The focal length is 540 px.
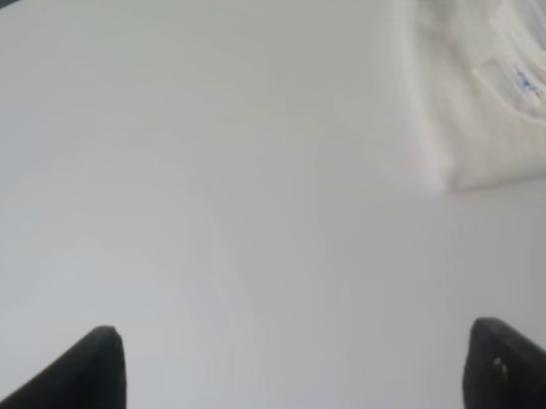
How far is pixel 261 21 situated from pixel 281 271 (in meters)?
0.22

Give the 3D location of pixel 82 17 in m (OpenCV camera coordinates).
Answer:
(-0.177, -0.174, 0.510)

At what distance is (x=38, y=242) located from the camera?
47.9 cm

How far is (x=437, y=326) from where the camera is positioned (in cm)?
41.5

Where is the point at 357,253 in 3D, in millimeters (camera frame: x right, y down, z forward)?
(67, 39, 434)

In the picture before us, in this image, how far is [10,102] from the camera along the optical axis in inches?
19.94

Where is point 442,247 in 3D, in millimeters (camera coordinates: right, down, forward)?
(131, 33, 424)

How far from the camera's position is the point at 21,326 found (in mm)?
468

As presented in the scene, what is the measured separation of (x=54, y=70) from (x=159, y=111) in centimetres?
11.2

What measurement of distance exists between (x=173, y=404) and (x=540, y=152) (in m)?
0.34

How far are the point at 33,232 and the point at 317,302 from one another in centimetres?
25.6

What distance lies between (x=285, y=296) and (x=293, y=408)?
8.5 centimetres

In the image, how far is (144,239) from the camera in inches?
18.27

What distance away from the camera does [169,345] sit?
0.45 meters

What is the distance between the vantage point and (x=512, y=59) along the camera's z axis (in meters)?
0.42

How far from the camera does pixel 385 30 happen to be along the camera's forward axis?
0.46m

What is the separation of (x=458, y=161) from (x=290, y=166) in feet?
0.43

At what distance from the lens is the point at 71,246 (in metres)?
0.47
